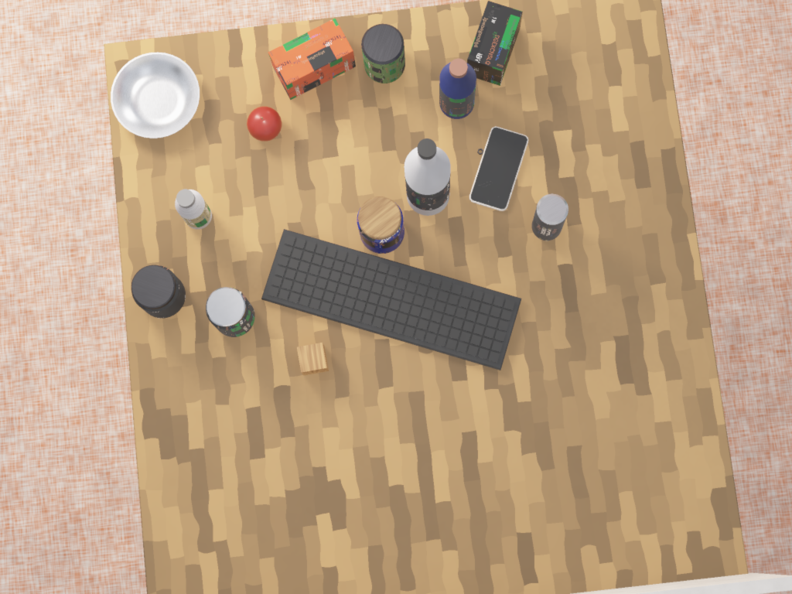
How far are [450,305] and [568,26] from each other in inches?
21.79

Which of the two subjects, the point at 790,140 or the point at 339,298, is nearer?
the point at 339,298

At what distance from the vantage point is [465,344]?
2.475 meters

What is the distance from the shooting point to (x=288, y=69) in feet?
8.206

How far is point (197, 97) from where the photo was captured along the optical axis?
2549 millimetres

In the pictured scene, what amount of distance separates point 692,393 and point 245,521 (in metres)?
0.796

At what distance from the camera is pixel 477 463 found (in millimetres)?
2456

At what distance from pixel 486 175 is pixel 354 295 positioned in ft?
1.039

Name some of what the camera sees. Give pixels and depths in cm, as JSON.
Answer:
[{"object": "bowl", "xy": [155, 95], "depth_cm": 258.2}, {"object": "block", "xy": [312, 359], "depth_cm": 245.0}]

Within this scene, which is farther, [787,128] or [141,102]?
[787,128]

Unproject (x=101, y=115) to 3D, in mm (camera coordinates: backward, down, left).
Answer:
(-3256, -411, 667)

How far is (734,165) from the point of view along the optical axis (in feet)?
10.480

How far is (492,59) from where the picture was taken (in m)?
2.491

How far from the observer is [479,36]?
249.9 cm

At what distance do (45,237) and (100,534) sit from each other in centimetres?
67.1

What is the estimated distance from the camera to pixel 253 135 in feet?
8.305

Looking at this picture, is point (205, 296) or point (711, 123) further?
point (711, 123)

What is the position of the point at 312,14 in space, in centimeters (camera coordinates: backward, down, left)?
(-328.4, -64.6, 19.0)
